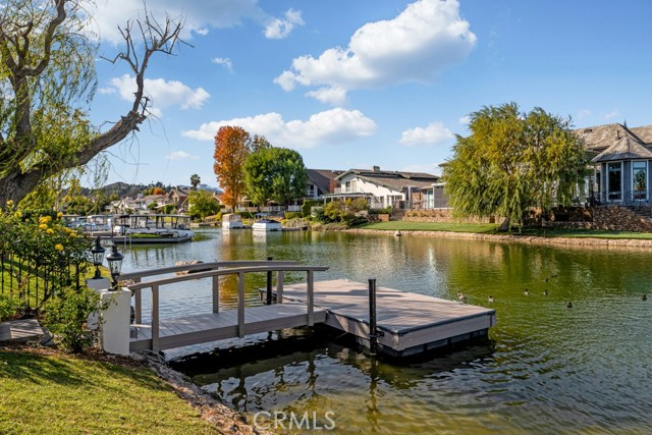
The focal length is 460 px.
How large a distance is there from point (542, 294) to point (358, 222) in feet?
126

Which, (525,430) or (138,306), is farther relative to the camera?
(138,306)

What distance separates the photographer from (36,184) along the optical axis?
8.23 m

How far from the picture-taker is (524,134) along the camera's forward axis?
35094mm

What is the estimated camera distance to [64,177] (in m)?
9.09

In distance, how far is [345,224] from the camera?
5250 centimetres

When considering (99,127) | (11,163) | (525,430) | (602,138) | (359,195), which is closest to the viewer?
(525,430)

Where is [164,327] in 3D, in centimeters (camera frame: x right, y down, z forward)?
(-324, 221, 917)

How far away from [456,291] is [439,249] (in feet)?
48.6

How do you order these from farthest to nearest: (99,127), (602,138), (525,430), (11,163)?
(602,138) → (99,127) → (11,163) → (525,430)

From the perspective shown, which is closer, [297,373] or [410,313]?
[297,373]

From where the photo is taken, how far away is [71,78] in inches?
346

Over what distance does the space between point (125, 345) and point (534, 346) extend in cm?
818

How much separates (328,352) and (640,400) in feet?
18.3

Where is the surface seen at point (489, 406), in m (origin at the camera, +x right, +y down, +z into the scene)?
(2.54, 2.95, 7.11)

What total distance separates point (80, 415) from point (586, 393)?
24.4 feet

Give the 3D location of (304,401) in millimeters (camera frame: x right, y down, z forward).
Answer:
(-355, 2992, 7410)

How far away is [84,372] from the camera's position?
6016mm

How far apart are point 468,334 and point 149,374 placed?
6707mm

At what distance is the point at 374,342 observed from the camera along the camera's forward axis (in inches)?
368

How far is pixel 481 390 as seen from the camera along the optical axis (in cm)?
771

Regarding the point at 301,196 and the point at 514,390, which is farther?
the point at 301,196

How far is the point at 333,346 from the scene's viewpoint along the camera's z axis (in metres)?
10.3
